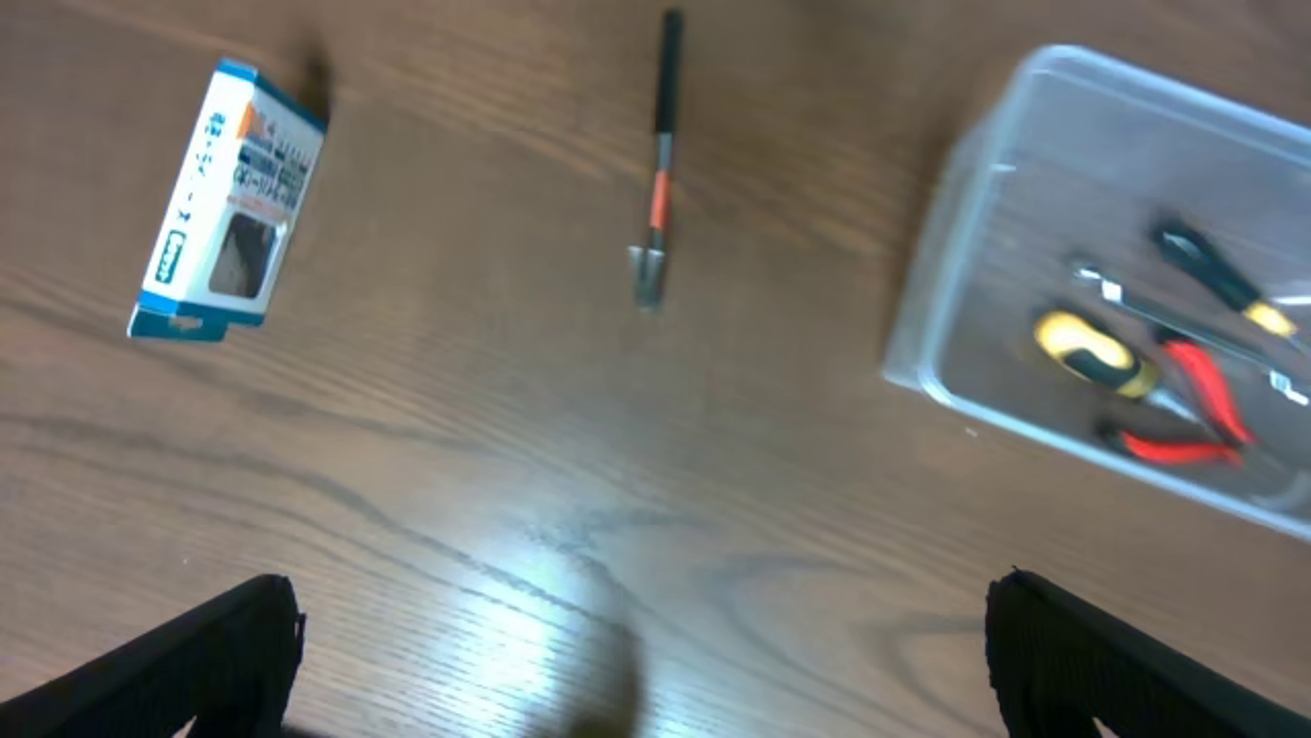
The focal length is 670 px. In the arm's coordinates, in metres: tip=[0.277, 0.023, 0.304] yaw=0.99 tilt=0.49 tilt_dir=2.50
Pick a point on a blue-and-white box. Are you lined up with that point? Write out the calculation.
Blue-and-white box: at (257, 140)
Where the gripper would land: (641, 444)
Gap right in the picture ~ -0.206 m
Gap up in the picture ~ 0.164 m
Picture right, in the arm's axes = (cos(yaw), sin(yaw)) = (cos(0.99), sin(0.99)) = (0.549, 0.836)
Picture up, in the arm's axes = (-sin(yaw), cos(yaw)) = (-0.836, 0.549)
Move = gap right * picture right + gap up * picture up = -0.206 * (0.549, 0.836) + 0.164 * (-0.836, 0.549) = (-0.250, -0.082) m
New position = tip + move = (0.277, 0.023) + (-0.250, -0.082) = (0.027, -0.059) m
Length of the move = sqrt((-0.250)**2 + (-0.082)**2) = 0.263 m
Lined up (within 0.02 m)? 0.263 >= 0.02, so no
